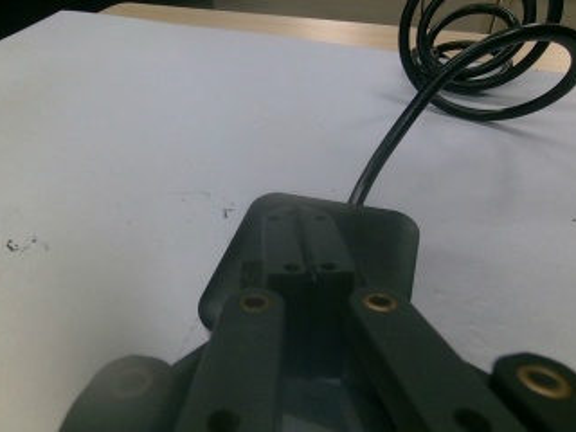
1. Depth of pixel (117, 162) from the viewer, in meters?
Approx. 0.27 meters.
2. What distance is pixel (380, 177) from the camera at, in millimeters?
Approx. 230 millimeters.
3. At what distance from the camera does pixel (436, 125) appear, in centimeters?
Approx. 26 centimeters.
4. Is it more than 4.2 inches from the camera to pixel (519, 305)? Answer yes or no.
Yes.
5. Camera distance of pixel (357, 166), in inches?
Approx. 9 inches.
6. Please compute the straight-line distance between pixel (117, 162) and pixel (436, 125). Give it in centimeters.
Approx. 22 centimeters.
